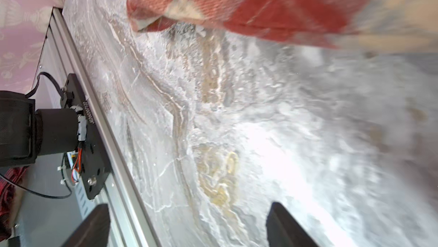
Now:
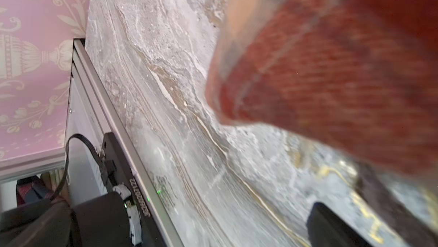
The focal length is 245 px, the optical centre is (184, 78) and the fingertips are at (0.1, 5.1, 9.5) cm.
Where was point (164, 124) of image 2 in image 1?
[111, 56]
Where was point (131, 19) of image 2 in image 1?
out of view
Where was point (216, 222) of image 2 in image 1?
[132, 106]
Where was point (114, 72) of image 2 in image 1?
[83, 28]
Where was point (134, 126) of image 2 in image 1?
[92, 63]
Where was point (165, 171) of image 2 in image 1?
[107, 87]
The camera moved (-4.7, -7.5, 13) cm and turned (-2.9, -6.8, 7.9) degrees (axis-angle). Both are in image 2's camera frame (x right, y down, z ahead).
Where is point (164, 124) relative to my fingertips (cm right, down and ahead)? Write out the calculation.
Match in image 1: (111, 56)
Lens distortion: small, but non-square pixels can throw off triangulation
Estimated depth ≈ 22.7 cm
Right of the camera ≈ -1.8 cm
Down from the camera ≈ 4.0 cm
Offset = (right, down, depth) − fingertips = (-1.8, 4.0, 22.7) − (0.1, 5.1, 9.5) = (-1.9, -1.1, 13.2) cm
Is that point where the fingertips would close? no
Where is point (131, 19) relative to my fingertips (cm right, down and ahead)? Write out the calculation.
Match in image 1: out of view, so can't triangulate
Estimated depth ≈ 26.5 cm
Right of the camera ≈ -5.7 cm
Down from the camera ≈ -6.0 cm
Offset = (right, down, depth) − fingertips = (-5.7, -6.0, 26.5) − (0.1, 5.1, 9.5) = (-5.8, -11.1, 17.0) cm
Is that point where the fingertips would close? no
